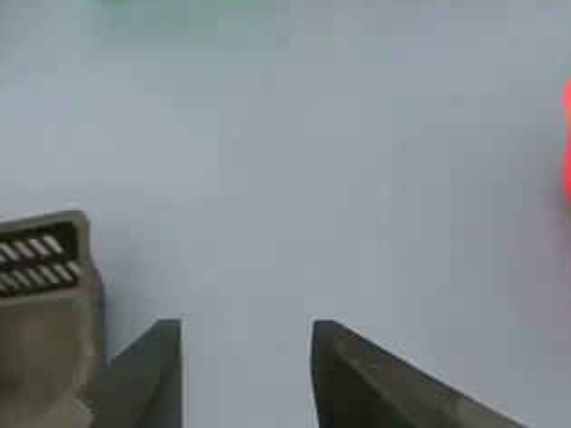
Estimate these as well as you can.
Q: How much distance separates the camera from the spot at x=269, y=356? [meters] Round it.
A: The camera is 0.26 meters from the spot at x=269, y=356.
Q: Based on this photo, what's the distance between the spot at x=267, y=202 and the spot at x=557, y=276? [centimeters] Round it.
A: Estimated: 13 centimeters.
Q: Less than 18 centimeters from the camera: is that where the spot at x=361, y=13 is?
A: No.
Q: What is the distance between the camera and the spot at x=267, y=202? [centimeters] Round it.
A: Its depth is about 29 centimeters.
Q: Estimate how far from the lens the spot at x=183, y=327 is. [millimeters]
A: Around 265 millimeters.
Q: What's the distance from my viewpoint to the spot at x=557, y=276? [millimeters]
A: I'd estimate 263 millimeters.
